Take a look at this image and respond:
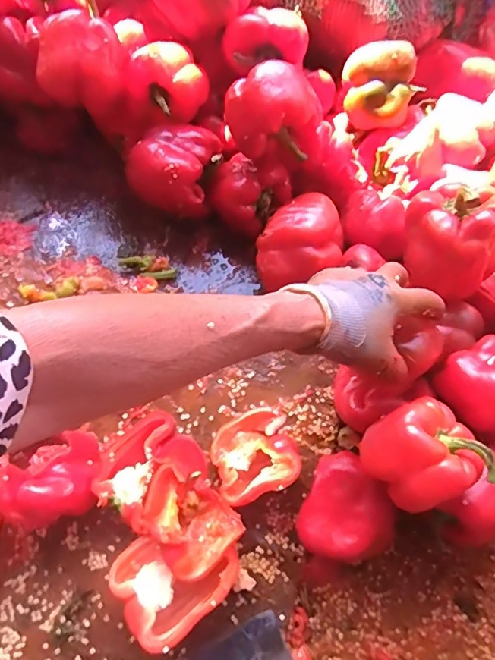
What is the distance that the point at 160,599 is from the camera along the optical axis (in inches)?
16.14

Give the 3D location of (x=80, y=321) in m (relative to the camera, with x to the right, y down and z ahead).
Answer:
(-0.085, -0.004, 0.243)

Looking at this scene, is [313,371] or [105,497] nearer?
[105,497]

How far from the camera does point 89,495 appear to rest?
43.9 cm

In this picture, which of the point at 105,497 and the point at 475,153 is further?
the point at 475,153

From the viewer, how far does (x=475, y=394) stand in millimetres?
435

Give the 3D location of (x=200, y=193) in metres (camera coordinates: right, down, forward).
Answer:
(-0.054, -0.156, 0.542)

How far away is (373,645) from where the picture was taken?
0.45 meters

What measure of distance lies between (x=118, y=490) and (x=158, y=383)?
0.22 m

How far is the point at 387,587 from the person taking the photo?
46.7 cm

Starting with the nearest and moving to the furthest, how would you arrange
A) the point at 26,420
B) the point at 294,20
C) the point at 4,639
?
the point at 26,420, the point at 4,639, the point at 294,20

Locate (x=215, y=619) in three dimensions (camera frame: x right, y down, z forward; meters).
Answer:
(-0.030, 0.268, 0.441)

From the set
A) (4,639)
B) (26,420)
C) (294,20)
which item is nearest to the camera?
(26,420)

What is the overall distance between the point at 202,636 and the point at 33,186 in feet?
1.88

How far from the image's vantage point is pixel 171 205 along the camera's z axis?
0.55m

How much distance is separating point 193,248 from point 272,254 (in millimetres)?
126

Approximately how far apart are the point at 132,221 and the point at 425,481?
44.9cm

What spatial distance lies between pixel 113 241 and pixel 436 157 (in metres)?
0.42

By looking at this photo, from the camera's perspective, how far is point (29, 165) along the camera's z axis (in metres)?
0.64

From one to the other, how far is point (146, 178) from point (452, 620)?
0.54 meters

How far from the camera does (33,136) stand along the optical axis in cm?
63.7

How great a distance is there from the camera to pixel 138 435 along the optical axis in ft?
1.52

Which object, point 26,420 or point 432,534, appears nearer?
point 26,420
